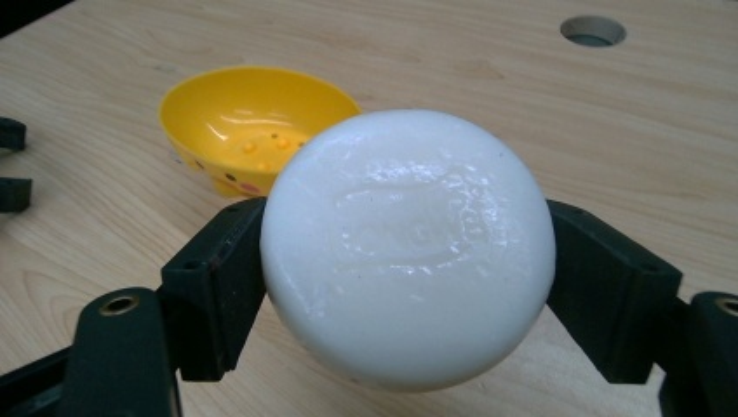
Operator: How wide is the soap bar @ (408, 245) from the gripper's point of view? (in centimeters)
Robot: About 6.2 centimeters
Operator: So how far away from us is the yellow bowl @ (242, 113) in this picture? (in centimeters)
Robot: About 23.1 centimeters
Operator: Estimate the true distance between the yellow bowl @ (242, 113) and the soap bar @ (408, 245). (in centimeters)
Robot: About 18.9 centimeters
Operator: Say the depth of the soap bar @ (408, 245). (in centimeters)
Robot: About 7.5 centimeters
